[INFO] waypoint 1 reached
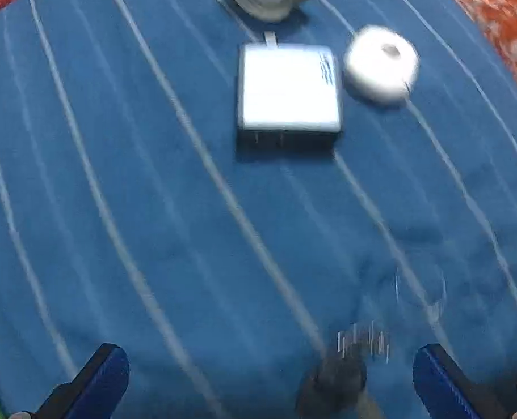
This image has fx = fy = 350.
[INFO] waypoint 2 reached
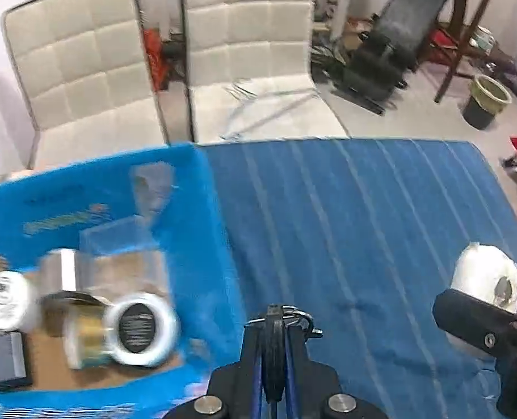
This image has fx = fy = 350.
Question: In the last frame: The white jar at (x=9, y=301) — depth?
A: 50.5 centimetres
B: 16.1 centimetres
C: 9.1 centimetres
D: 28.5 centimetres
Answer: D: 28.5 centimetres

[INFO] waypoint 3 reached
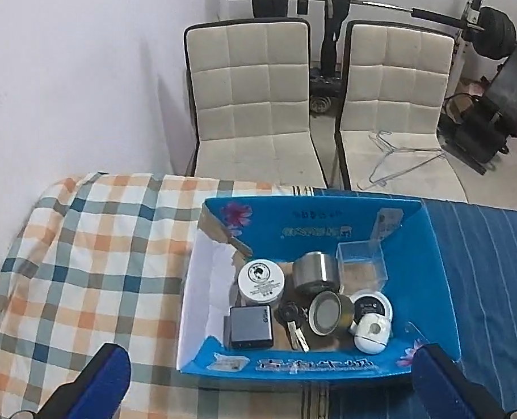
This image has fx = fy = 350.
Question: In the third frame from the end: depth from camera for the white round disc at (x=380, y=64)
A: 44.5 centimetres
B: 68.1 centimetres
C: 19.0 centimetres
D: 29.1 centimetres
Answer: C: 19.0 centimetres

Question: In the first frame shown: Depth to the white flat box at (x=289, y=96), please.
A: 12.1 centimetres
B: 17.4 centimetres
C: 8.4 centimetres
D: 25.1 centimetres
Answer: B: 17.4 centimetres

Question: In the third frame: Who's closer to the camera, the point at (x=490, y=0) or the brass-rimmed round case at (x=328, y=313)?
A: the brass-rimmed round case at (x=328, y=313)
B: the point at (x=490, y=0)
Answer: A: the brass-rimmed round case at (x=328, y=313)

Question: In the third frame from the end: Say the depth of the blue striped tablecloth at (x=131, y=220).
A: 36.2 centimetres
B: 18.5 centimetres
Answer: B: 18.5 centimetres

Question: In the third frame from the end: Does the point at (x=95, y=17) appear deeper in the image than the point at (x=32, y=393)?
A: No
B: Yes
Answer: B: Yes

